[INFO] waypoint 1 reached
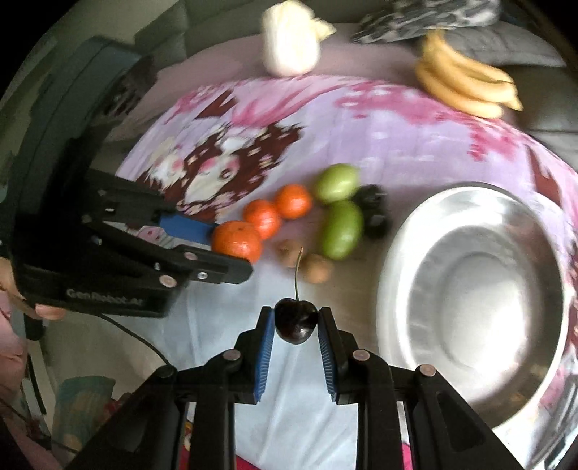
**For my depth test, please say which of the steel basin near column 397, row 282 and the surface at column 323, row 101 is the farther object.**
the surface at column 323, row 101

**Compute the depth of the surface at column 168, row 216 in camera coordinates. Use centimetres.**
13.8 centimetres

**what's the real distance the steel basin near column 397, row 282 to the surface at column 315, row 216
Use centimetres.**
10.3 centimetres

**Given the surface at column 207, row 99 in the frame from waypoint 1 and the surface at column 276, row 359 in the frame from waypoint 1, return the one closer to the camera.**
the surface at column 276, row 359 in the frame from waypoint 1

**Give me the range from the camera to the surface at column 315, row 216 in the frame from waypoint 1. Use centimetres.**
22.1 centimetres

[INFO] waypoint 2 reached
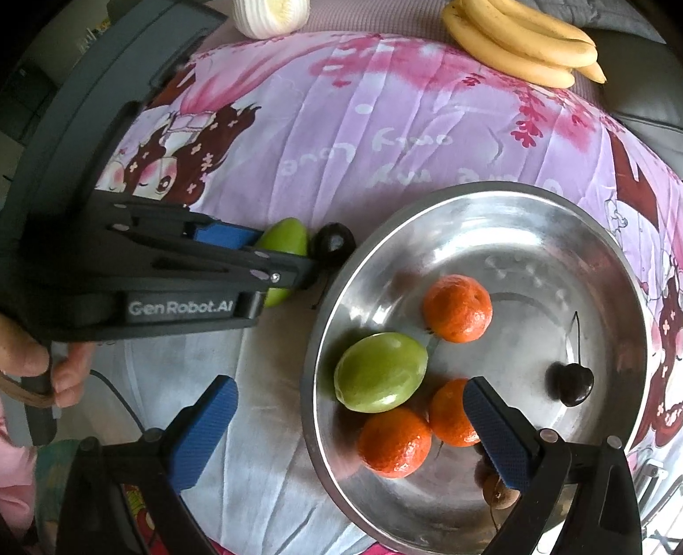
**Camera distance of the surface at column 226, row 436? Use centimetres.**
15.4 centimetres

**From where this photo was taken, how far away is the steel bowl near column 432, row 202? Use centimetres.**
13.5 centimetres

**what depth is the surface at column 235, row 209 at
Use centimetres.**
19.4 centimetres

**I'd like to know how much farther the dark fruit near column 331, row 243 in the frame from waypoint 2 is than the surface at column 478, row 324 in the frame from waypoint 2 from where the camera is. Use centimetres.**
3.4 centimetres

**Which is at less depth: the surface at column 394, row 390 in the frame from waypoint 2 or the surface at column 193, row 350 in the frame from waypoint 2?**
the surface at column 394, row 390 in the frame from waypoint 2

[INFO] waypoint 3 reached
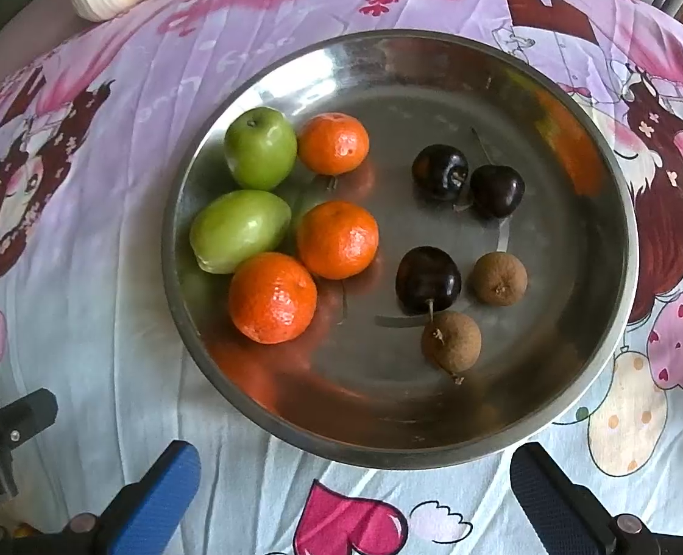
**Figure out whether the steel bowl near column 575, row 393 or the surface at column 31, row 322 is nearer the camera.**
the steel bowl near column 575, row 393

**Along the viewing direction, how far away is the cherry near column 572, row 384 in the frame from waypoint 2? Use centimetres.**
11.0 centimetres

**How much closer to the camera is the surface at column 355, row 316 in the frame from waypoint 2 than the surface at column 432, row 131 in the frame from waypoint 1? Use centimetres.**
7.7 centimetres

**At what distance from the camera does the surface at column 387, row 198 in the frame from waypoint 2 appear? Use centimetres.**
17.3 centimetres

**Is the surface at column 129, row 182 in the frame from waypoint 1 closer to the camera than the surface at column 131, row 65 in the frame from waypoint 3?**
yes

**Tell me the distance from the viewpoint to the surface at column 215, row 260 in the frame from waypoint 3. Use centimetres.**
16.7 centimetres

